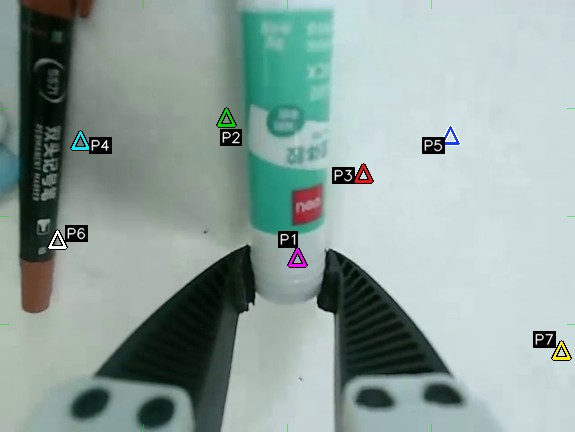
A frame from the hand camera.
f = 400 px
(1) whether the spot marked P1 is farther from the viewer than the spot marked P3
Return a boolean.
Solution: False
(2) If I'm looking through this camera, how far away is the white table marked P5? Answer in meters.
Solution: Measured from the camera, the white table marked P5 is 0.133m away.
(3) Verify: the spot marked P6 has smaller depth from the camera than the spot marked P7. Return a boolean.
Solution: True
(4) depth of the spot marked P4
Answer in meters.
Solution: In this image, the depth of the spot marked P4 is roughly 0.125m.
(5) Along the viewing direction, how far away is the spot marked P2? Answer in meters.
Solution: Measured from the camera, the spot marked P2 is 0.119m away.
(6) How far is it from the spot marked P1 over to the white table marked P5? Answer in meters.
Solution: Measured in 3D, the distance from the spot marked P1 to the white table marked P5 is 0.065m.
